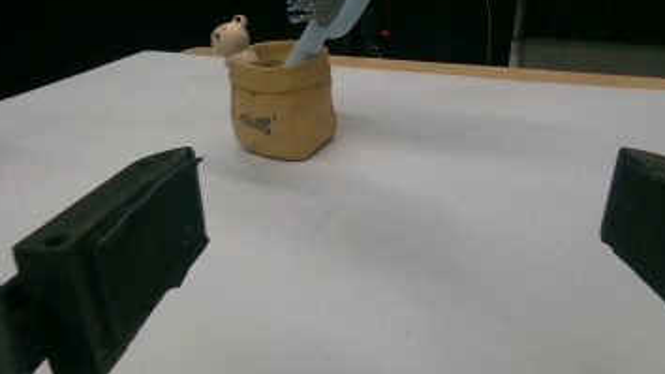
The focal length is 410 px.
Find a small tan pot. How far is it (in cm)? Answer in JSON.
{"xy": [284, 117], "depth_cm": 30.0}
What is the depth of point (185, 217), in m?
0.08
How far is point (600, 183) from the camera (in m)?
0.26
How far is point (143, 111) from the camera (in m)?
0.44
